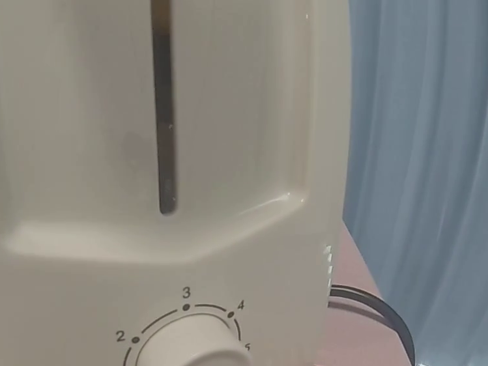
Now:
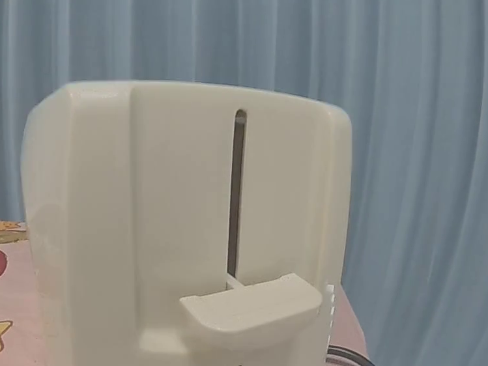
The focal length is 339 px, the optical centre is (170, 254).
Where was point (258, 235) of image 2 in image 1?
[209, 69]
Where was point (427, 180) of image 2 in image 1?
[436, 130]
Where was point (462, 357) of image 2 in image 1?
[473, 319]
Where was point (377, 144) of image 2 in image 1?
[383, 91]
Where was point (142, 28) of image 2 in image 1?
out of view
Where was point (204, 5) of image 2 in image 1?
out of view
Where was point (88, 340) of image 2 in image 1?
out of view
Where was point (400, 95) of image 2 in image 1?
[407, 39]
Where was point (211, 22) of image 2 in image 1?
out of view
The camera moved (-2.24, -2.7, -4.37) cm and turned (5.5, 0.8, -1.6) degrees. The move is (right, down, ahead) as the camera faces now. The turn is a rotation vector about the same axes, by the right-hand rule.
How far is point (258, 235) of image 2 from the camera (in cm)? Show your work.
Same point in image 1: (209, 69)
Lens distortion: too large to triangulate
Depth by eye ≈ 11.6 cm
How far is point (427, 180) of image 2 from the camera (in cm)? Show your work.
Same point in image 1: (436, 130)
Lens distortion: too large to triangulate
Depth by eye ≈ 76.7 cm
